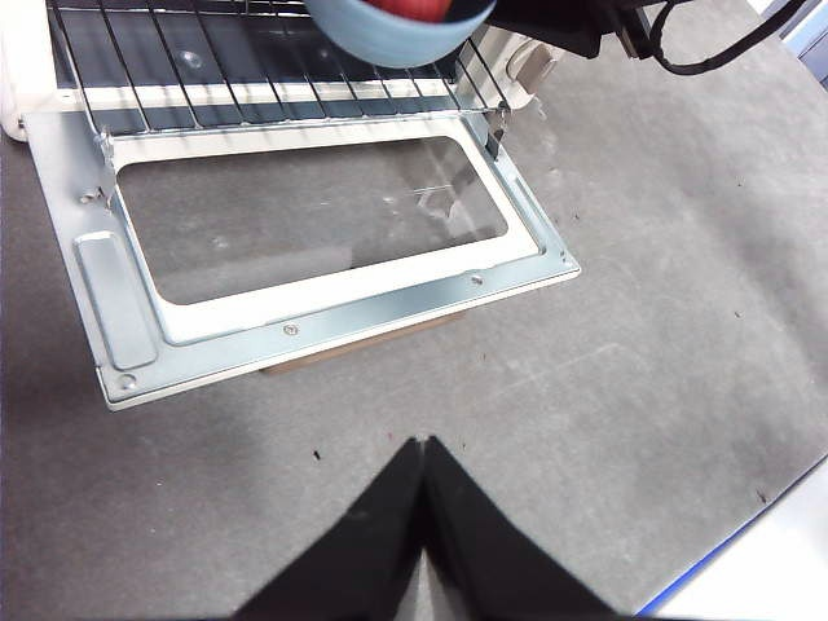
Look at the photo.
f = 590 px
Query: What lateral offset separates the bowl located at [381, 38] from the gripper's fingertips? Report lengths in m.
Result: From here, 0.022 m to the left.
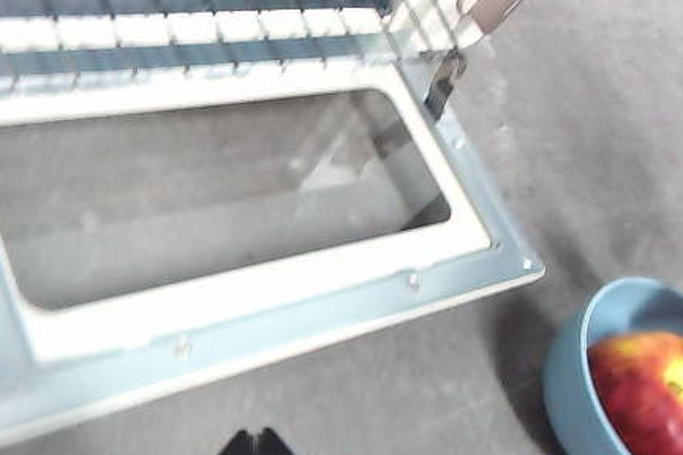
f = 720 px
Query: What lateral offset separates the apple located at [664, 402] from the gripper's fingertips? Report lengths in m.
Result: From here, 0.196 m to the right.
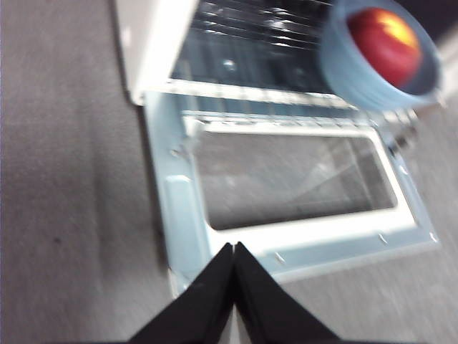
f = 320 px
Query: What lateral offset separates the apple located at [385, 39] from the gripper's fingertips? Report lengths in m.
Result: From here, 0.130 m to the right.
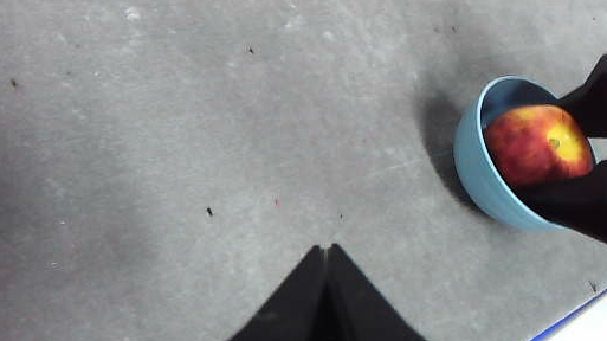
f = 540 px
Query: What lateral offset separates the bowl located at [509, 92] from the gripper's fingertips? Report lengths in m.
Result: From here, 0.144 m to the right.
